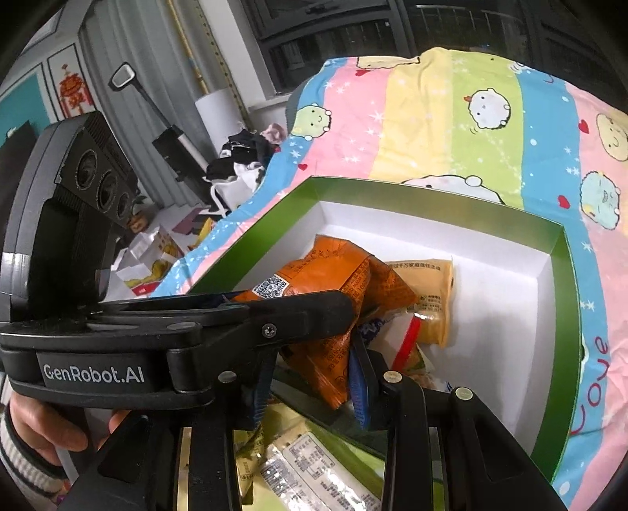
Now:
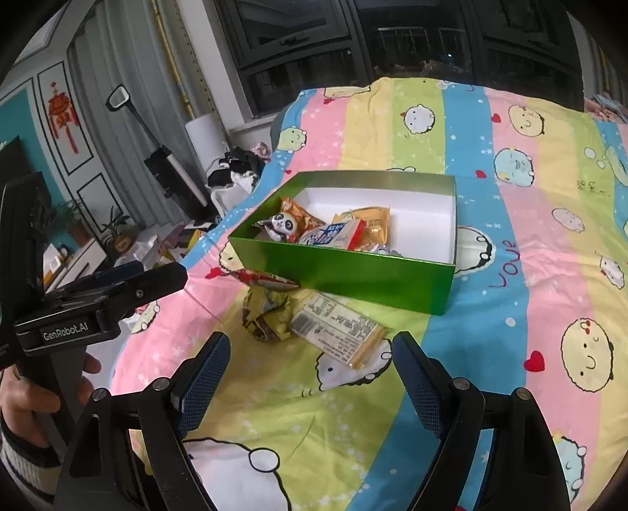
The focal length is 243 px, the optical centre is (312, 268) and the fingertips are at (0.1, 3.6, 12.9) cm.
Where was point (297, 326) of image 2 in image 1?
[270, 477]
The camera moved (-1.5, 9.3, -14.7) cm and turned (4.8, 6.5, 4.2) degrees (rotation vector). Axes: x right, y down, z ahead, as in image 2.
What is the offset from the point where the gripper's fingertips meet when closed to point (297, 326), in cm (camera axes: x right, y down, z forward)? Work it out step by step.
In image 1: (270, 477)
Lens distortion: too large to triangulate
Depth: about 24.9 cm
Right of the camera = (x - centre x) * depth / focal length = (297 - 312) * 24.9 / 243 = -1.5 cm
Down from the camera = (y - centre y) * depth / focal length = (326 - 268) * 24.9 / 243 = 5.9 cm
Offset = (right, down, depth) - fingertips = (-1.5, 5.9, 24.9) - (0.1, 3.6, 12.9) = (-1.6, 2.3, 12.0) cm
Between the fingers? no
